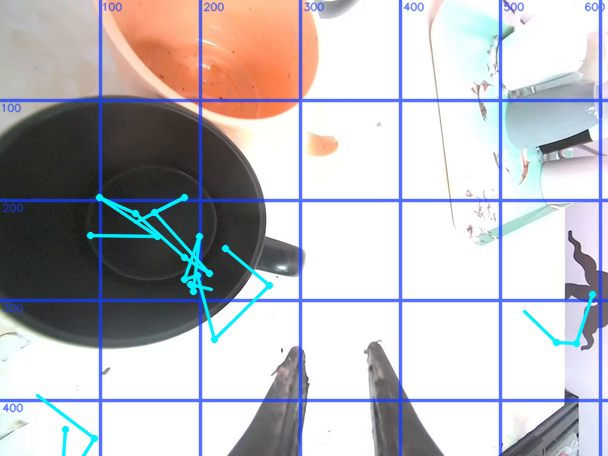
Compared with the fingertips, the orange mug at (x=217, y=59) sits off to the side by 8.2 cm to the left.
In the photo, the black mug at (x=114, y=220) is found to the left of the gripper.
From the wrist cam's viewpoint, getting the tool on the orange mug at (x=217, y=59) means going up.
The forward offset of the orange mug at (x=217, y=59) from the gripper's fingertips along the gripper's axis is 15.3 cm.
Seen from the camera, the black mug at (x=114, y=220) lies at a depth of 14.9 cm.
